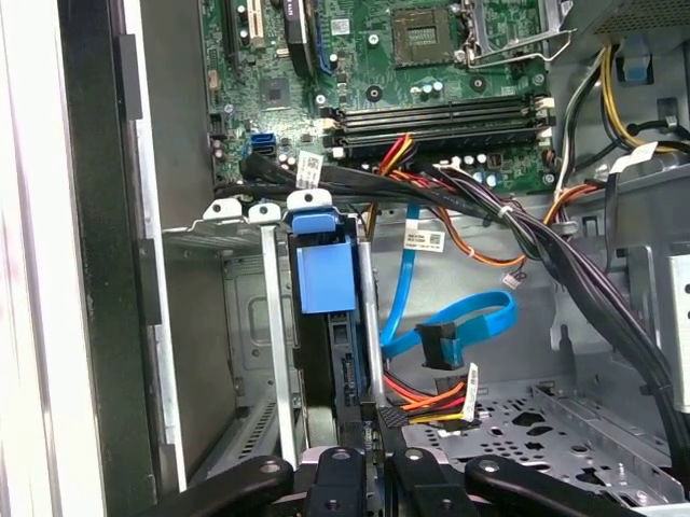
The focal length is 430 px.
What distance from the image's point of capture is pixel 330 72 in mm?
304

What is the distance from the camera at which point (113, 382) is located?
0.493ft

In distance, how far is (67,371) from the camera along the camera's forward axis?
32.9 centimetres

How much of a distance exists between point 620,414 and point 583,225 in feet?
0.386

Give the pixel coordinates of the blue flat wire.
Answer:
(467, 325)

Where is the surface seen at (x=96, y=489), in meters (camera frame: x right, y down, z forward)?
(-0.191, 0.176, 0.329)

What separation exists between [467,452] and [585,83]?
259 mm

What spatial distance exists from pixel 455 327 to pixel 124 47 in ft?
0.577

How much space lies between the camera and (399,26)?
307mm

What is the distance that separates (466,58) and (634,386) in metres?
0.240

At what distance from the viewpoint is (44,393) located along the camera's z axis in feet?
1.081

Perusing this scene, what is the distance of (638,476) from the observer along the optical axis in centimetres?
19.1

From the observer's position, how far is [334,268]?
0.547 ft

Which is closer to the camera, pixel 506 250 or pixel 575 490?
pixel 575 490

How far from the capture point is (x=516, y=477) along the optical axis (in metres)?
0.098

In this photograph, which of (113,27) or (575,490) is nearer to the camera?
(575,490)

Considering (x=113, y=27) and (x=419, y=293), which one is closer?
(x=113, y=27)

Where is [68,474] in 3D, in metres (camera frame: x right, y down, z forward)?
(-0.213, 0.165, 0.329)
